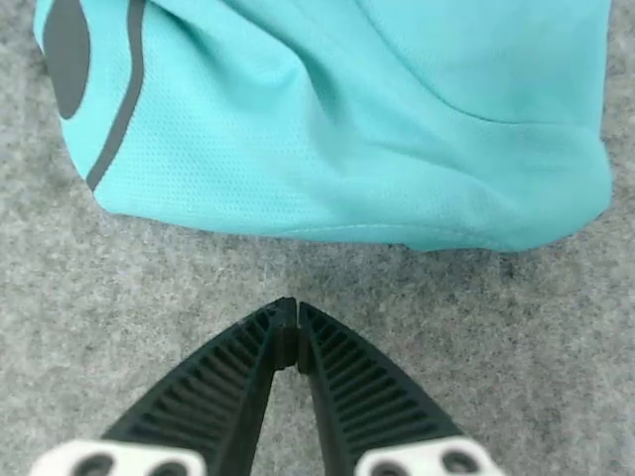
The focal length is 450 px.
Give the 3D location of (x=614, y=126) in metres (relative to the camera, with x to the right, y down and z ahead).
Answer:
(0.094, -0.036, 0.146)

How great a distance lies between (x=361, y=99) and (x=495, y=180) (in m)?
0.04

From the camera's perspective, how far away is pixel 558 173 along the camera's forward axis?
12.5cm

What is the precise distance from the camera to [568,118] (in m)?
0.13

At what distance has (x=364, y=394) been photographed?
0.299 feet

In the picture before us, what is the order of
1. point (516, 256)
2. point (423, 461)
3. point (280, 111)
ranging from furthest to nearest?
point (516, 256), point (280, 111), point (423, 461)

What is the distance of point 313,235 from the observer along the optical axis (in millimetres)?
123

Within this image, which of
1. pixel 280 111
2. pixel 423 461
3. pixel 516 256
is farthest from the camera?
pixel 516 256

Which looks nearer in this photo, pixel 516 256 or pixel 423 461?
pixel 423 461

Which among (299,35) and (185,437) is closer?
(185,437)

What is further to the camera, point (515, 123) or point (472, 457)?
point (515, 123)

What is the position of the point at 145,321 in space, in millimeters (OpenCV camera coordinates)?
(-56, 26, 138)

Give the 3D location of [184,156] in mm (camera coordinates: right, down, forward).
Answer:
(-38, -22, 119)

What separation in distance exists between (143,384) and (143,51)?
0.10 metres

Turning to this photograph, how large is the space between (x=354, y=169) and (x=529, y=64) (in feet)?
0.19

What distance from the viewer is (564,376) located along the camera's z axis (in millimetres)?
137

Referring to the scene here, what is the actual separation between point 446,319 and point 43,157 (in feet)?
0.45

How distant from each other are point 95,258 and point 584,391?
6.15 inches

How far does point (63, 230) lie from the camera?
0.14 meters

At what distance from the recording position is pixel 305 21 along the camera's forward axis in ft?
0.41

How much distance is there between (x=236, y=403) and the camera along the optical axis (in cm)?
8.7

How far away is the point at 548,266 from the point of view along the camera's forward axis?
141 millimetres

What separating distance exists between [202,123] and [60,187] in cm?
5.9
